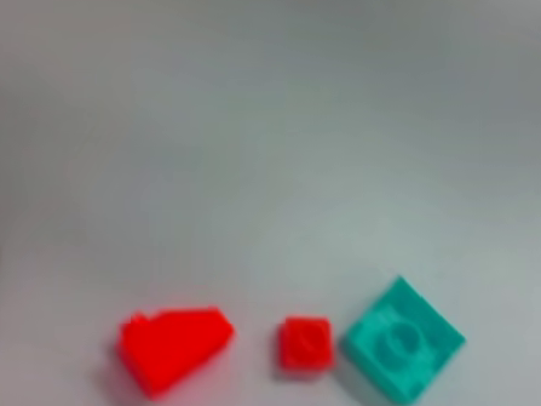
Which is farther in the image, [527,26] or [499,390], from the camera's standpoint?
[527,26]

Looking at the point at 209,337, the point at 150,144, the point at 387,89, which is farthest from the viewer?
the point at 387,89

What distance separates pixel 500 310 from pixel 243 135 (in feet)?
0.39

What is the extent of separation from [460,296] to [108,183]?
0.446 feet

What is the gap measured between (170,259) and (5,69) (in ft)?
0.30

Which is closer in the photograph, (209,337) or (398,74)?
(209,337)

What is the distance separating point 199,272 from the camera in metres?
0.26

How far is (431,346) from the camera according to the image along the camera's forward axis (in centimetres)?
25.7

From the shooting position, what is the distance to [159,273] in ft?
0.83

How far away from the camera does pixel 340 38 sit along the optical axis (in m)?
0.32

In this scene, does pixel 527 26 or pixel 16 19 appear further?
pixel 527 26

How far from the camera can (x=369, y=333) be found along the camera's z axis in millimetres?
253

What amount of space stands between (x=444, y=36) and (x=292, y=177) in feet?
0.35

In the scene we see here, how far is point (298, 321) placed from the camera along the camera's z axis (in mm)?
247

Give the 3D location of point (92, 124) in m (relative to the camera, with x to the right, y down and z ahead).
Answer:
(-0.065, -0.029, 0.271)

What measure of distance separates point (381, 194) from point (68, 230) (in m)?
0.12

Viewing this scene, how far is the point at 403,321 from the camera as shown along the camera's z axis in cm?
25.5

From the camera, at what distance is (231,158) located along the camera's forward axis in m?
0.28

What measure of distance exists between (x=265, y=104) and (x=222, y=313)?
0.09 metres

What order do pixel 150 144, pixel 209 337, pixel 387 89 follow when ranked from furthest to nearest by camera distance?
1. pixel 387 89
2. pixel 150 144
3. pixel 209 337

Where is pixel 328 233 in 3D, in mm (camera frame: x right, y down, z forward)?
(22, 11, 274)

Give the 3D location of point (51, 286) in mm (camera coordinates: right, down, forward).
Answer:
(-71, 27, 242)

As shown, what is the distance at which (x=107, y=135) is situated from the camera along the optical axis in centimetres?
27.0
